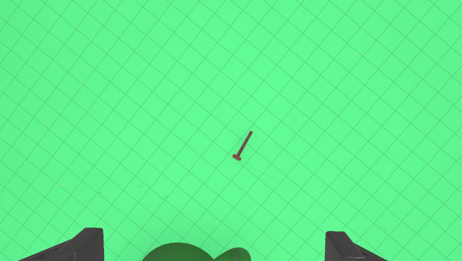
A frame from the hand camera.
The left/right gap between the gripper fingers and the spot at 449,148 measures 0.17 metres right.
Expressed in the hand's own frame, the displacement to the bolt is 0.01 metres right, 0.02 metres up and 0.12 metres forward.
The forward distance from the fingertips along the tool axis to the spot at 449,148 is 0.12 metres.
